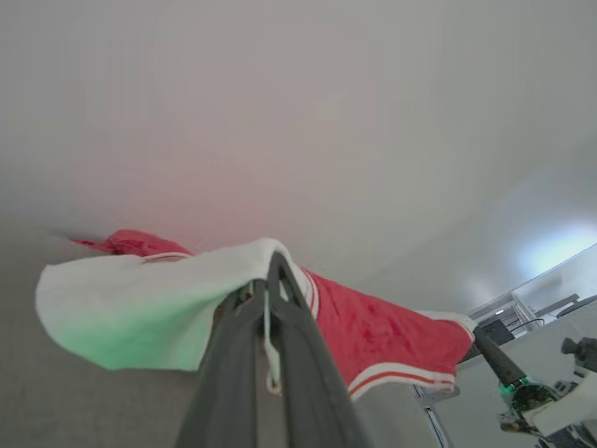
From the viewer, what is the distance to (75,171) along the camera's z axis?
11.28 inches

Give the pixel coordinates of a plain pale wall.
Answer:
[242, 94]

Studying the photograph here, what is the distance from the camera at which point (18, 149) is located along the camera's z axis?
257 mm

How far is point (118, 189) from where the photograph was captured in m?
0.315

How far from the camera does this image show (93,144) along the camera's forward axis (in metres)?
0.277

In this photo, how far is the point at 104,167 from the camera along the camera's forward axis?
0.294 meters

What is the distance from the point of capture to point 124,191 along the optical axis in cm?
31.9

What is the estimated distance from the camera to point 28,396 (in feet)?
0.586

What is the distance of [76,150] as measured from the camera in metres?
0.275
